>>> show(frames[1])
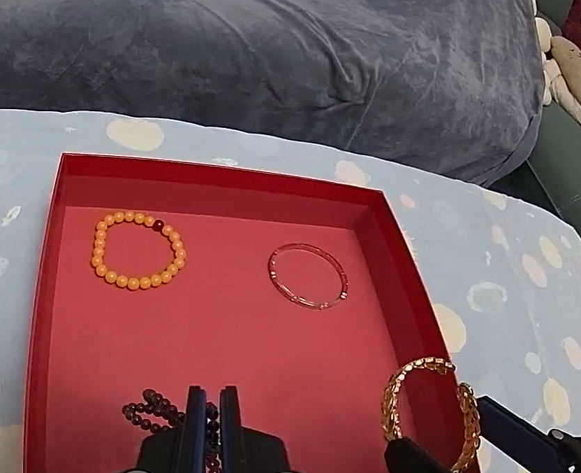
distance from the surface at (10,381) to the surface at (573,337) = 551 mm
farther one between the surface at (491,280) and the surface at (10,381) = the surface at (491,280)
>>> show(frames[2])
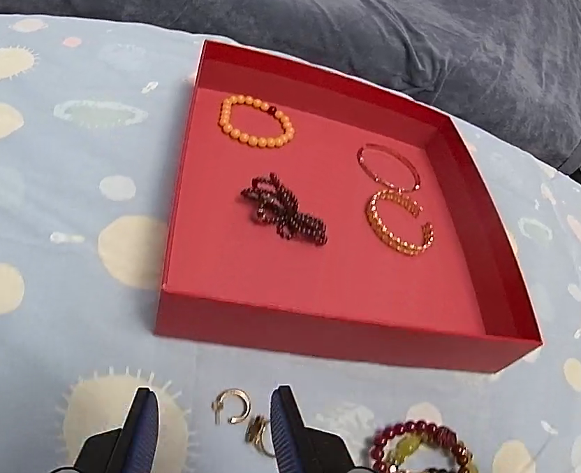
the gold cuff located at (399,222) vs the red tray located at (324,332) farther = the gold cuff
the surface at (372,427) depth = 222 mm
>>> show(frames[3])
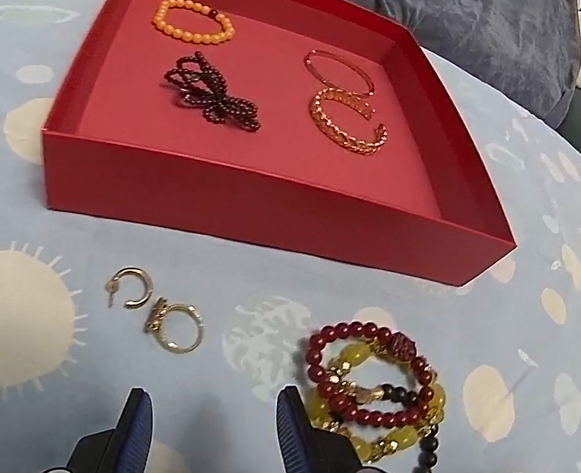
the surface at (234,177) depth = 165 mm
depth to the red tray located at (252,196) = 175 mm
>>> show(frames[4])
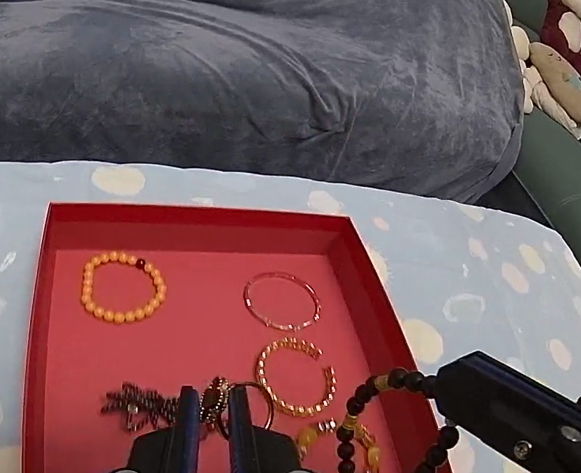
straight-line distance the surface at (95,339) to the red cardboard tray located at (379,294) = 205 mm
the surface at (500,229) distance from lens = 558 mm
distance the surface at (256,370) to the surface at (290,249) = 121 mm
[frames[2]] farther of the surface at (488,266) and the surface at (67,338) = the surface at (488,266)
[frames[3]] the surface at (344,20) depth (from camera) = 346 mm
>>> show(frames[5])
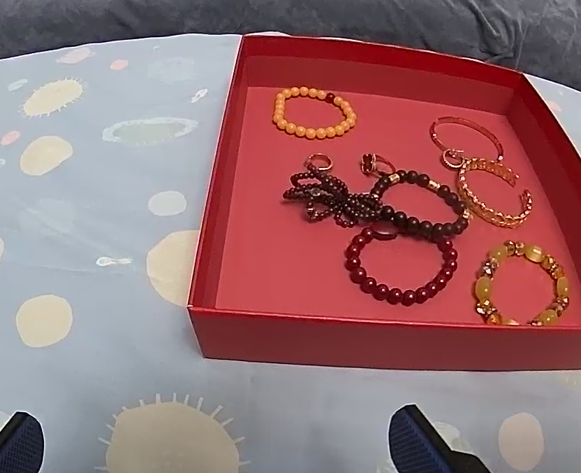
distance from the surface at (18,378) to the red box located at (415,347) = 193 mm
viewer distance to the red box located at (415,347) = 176 mm
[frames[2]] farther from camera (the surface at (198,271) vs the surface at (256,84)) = the surface at (256,84)
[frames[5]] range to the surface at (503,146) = 319 mm
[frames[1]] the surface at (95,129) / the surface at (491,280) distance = 405 mm
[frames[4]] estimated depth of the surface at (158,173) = 402 mm
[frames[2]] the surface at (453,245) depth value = 344 mm
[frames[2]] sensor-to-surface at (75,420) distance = 167 mm
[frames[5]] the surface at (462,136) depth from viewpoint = 322 mm
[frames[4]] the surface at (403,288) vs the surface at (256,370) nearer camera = the surface at (256,370)
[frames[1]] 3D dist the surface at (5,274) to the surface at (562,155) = 1328 mm
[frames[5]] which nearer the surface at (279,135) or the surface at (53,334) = the surface at (53,334)
